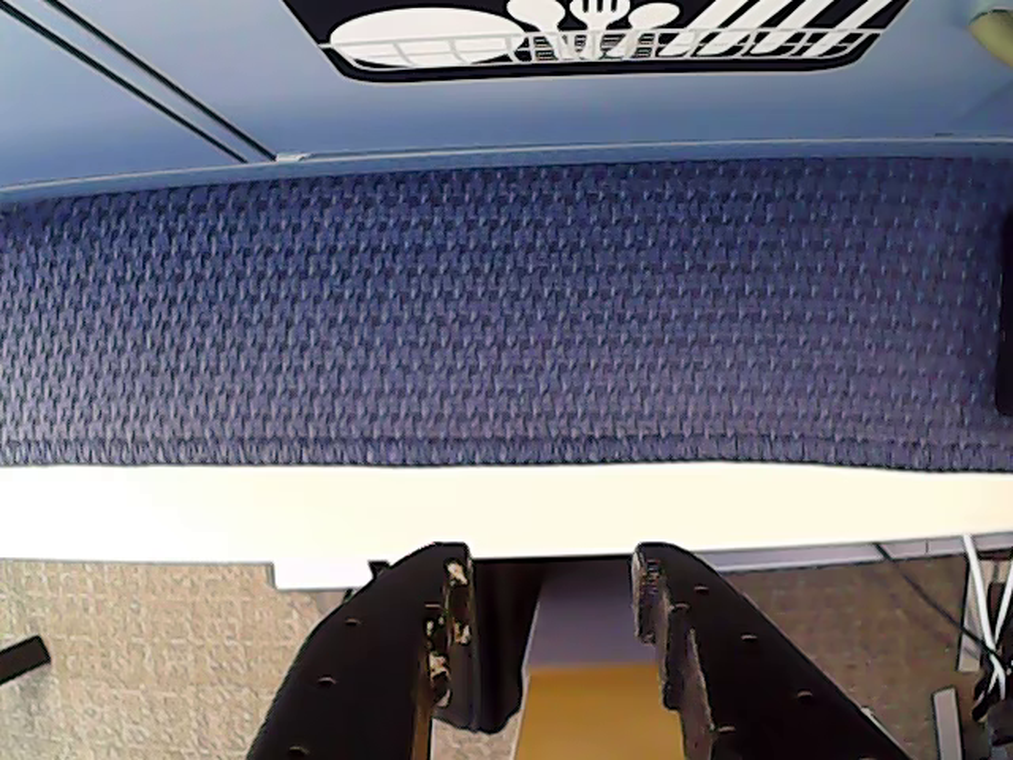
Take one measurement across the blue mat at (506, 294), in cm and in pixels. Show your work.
True span ~ 8.4 cm
Edges: (506, 168), (506, 464)
Span in the image = 464 - 168 = 296 px
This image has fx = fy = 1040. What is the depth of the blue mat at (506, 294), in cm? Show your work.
Depth = focal length * true span / span in the image = 1040 * 8.4 / 296 = 29.5 cm
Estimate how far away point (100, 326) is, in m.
0.299
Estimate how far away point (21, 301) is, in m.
0.300
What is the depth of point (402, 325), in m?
0.293
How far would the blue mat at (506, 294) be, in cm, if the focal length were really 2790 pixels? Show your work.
Depth = focal length * true span / span in the image = 2790 * 8.4 / 296 = 79.2 cm
